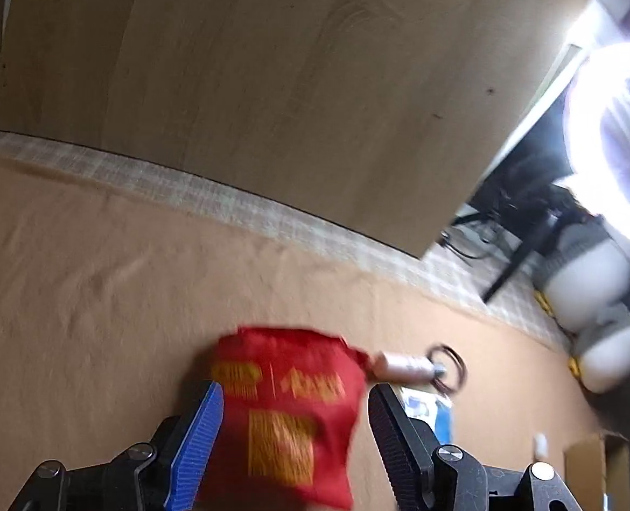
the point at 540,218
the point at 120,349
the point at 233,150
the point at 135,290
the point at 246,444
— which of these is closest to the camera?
the point at 246,444

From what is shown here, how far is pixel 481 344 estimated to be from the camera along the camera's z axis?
0.338 meters

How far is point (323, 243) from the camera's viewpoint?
0.325 m

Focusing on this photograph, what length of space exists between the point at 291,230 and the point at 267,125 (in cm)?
10.3

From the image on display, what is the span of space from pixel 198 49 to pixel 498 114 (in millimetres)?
281

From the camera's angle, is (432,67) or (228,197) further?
(228,197)

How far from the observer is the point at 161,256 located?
235 millimetres

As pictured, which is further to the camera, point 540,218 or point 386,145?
point 540,218

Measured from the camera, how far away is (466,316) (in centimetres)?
35.4

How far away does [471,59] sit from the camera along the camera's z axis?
0.241 meters

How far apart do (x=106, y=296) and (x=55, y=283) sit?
4.2cm

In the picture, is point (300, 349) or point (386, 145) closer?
point (300, 349)

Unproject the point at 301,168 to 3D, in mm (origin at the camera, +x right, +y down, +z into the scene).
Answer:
(-12, -84, 311)

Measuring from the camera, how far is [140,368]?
178mm

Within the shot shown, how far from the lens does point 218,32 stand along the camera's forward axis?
22.6cm

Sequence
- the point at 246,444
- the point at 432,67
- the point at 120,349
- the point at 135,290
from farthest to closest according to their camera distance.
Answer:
the point at 432,67, the point at 135,290, the point at 120,349, the point at 246,444

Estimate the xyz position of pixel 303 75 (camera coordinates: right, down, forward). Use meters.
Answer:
(-0.007, -0.157, 0.256)

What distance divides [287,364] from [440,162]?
0.246 meters

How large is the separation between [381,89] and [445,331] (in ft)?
0.804

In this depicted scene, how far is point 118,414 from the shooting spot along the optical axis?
0.154 metres

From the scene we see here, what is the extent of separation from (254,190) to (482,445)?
33.9cm

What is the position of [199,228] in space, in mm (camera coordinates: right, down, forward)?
(-97, -25, 268)

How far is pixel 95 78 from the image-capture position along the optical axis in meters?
0.232
